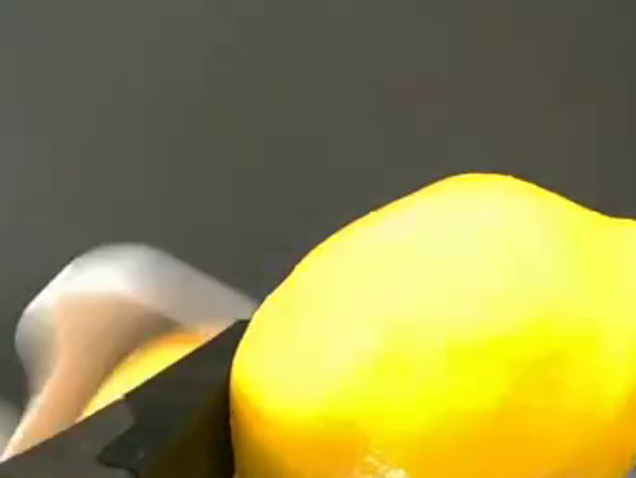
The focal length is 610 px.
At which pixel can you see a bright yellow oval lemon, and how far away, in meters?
(450, 375), 0.067 meters

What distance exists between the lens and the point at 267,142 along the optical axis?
0.872 ft

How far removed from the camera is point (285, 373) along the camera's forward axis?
0.244 feet

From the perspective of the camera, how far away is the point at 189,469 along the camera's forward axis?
6.9 centimetres

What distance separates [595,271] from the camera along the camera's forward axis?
2.88 inches

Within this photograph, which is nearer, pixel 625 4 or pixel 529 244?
pixel 529 244

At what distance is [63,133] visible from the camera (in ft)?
0.938

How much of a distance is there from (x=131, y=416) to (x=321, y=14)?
0.242m

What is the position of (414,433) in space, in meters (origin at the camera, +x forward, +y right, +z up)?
(0.067, 0.011, -0.021)

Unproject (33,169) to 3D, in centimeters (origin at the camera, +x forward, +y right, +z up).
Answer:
(28.3, -12.8, 3.1)

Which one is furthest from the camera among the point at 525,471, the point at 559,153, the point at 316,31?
the point at 316,31

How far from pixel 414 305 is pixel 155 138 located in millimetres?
226

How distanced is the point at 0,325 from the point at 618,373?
0.855 feet

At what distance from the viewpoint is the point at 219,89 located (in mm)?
277

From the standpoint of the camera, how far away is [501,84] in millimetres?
254

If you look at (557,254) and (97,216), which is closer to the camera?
(557,254)

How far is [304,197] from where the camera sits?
0.256 m

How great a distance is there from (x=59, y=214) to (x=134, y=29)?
0.094 metres
